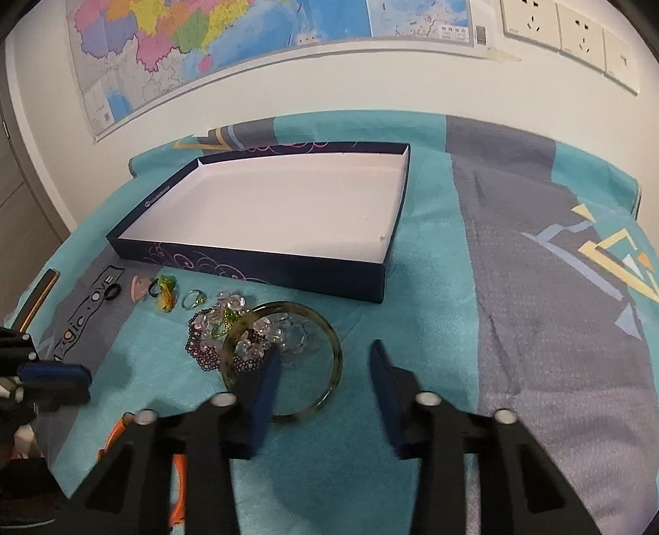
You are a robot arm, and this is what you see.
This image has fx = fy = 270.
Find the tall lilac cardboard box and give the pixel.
No tall lilac cardboard box in view

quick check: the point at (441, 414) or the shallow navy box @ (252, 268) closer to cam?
point at (441, 414)

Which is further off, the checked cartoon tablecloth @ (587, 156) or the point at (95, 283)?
No checked cartoon tablecloth in this image

